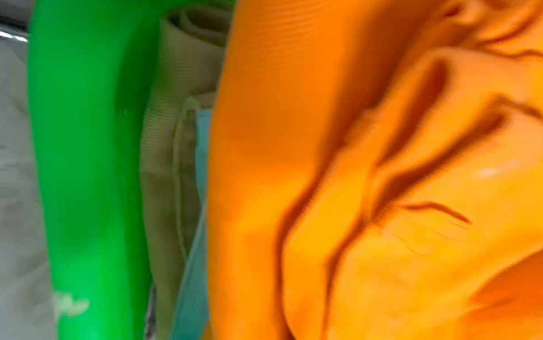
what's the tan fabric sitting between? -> the green object and the orange fabric
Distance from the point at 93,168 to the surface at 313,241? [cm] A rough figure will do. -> 7 cm.
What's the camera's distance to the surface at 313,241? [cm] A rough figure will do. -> 11 cm.
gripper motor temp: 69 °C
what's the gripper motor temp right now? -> 69 °C
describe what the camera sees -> A blurry close-up of folded orange, tan and light blue fabric beside a smooth bright green curved object, with a pale grey surface at the left edge.
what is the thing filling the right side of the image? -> It's a piece of bunched-up orange fabric.
